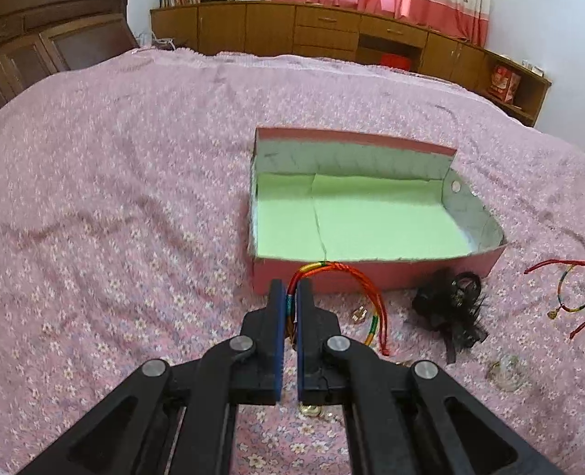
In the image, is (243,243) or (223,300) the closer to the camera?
(223,300)

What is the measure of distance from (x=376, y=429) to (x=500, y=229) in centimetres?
31.0

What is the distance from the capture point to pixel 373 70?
40.74 inches

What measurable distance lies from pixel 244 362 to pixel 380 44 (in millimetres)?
2514

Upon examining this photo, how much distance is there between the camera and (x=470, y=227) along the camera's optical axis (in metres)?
0.316

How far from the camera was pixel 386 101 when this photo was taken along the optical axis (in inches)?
21.48

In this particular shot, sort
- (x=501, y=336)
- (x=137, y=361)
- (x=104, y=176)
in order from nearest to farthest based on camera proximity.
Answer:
1. (x=137, y=361)
2. (x=501, y=336)
3. (x=104, y=176)

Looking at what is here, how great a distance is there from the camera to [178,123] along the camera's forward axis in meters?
0.434

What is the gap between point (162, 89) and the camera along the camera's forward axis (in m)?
0.523

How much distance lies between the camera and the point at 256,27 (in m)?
1.651

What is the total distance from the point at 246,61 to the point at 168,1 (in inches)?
63.11

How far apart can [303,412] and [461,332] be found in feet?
0.495

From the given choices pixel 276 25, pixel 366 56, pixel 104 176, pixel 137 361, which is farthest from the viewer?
pixel 366 56

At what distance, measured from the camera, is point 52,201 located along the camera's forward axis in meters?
0.274

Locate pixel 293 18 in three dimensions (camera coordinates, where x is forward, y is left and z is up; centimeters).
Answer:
(161.8, -1.1, 161.6)

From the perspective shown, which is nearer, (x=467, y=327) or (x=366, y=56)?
(x=467, y=327)

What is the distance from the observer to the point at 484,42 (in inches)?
69.04

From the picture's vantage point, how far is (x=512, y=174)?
0.419 meters

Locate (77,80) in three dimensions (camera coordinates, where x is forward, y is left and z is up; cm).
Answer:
(47.5, 55.2, 39.0)

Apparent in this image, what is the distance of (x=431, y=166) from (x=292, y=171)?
0.631 feet

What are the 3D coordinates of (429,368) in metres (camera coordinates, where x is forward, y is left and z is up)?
(0.065, -0.037, -0.037)

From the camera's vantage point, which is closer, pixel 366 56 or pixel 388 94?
pixel 388 94

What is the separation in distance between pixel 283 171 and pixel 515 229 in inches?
13.69
